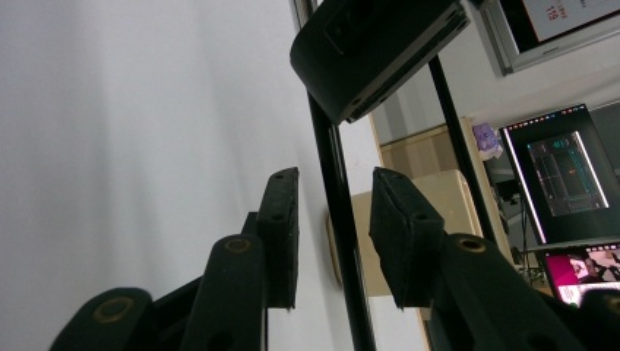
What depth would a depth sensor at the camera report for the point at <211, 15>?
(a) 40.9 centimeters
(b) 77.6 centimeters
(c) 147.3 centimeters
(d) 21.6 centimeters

(d) 21.6 centimeters

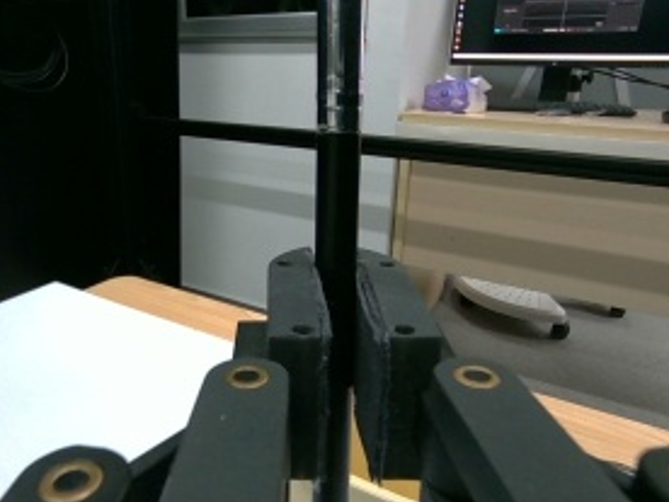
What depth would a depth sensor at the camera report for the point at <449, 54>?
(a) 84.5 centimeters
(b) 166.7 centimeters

(b) 166.7 centimeters

